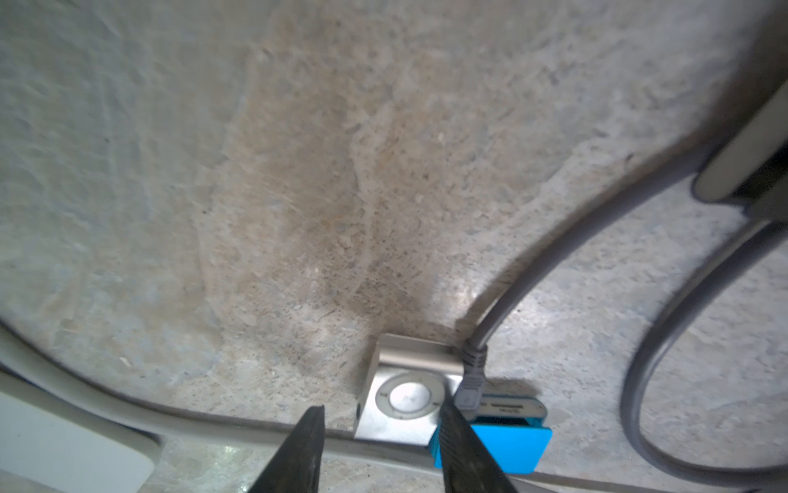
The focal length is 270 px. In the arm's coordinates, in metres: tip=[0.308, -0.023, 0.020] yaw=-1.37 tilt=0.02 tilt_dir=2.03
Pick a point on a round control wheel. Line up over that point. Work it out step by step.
Round control wheel: at (411, 394)
Where the gripper would land: (383, 410)
Error right in the image: about 0.010 m
Error up in the image: about 0.008 m
Image right, in the arm's axes = (cos(yaw), sin(yaw)) = (cos(-1.37), sin(-1.37)) = (0.199, -0.980)
Image up, in the arm's axes = (-sin(yaw), cos(yaw)) = (0.980, 0.199)
Move = error right * image right + error up * image up = 0.010 * (0.199, -0.980) + 0.008 * (0.980, 0.199) = (0.010, -0.008) m
Target = tip + move = (0.308, -0.023) + (0.010, -0.008) = (0.318, -0.031) m
Distance to move = sqrt(0.010^2 + (-0.008)^2) = 0.013 m
Lined up before moving (within 0.02 m)? 0.013 < 0.02, so yes
